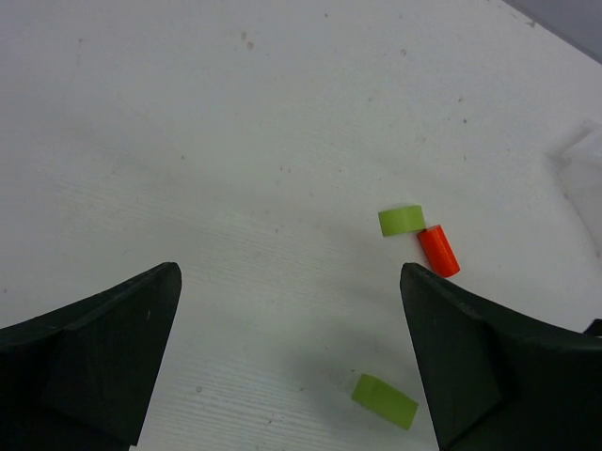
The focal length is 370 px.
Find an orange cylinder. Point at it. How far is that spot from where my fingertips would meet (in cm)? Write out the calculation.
Where the fingertips would meet: at (286, 289), depth ~ 14.8 cm
Orange cylinder: at (444, 263), depth ~ 36.7 cm
Ahead = object depth - fingertip depth = 36.7 - 14.8 = 21.9 cm
Right of the fingertips ~ 14.6 cm
Down from the fingertips ~ 1.1 cm
Distance = sqrt(ahead**2 + right**2 + down**2) = sqrt(21.9**2 + 14.6**2 + 1.1**2) = 26.3 cm
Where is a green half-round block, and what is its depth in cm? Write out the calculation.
Position in the image: (404, 220)
Opposite edges: (399, 207), (404, 232)
Size in the image = sqrt((404 - 399)**2 + (232 - 207)**2) = 25 px
Actual size ~ 2.6 cm
Depth = focal length * actual size / size in the image = 370 * 2.6 / 25 = 38.5 cm
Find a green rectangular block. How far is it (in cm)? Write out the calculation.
Position in the image: (372, 394)
Opposite edges: (357, 384), (413, 417)
Size in the image = sqrt((413 - 357)**2 + (417 - 384)**2) = 65 px
Actual size ~ 5.6 cm
Depth = focal length * actual size / size in the image = 370 * 5.6 / 65 = 31.9 cm
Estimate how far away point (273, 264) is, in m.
0.32
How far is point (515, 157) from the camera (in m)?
0.45
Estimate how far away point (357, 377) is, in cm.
33.1
